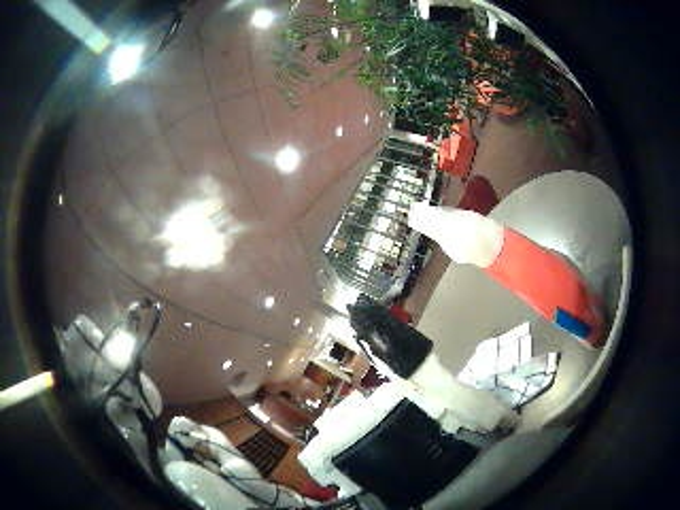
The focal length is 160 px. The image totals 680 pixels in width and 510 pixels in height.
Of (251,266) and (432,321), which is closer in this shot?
(432,321)

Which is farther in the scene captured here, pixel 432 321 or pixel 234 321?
pixel 234 321

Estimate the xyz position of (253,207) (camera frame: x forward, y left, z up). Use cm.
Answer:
(232.5, 128.0, 68.1)

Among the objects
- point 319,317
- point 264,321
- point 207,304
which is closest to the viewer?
point 207,304

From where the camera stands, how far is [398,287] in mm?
5099

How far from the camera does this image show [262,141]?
1961 mm

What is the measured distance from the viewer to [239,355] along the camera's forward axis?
9.545ft

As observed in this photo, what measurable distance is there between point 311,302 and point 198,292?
11.759ft

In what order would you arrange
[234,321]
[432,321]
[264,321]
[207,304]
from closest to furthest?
[432,321] < [207,304] < [234,321] < [264,321]

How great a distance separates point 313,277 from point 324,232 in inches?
52.77

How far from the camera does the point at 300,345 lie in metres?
5.23

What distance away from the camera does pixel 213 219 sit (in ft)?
5.92

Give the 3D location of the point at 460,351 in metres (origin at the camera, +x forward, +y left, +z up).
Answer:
(0.314, -0.324, -0.264)

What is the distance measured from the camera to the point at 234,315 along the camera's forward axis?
259.5 cm

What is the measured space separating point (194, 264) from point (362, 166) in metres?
5.26

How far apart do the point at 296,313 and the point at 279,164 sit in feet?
12.76

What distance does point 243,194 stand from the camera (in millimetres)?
2073

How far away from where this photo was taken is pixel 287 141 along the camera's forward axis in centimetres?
234.6

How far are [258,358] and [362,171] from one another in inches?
253.72

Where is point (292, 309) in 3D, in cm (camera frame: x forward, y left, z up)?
(426.6, 121.6, -160.6)

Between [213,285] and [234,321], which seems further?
[234,321]

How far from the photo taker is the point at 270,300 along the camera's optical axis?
134.09 inches

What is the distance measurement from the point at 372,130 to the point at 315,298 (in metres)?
6.12
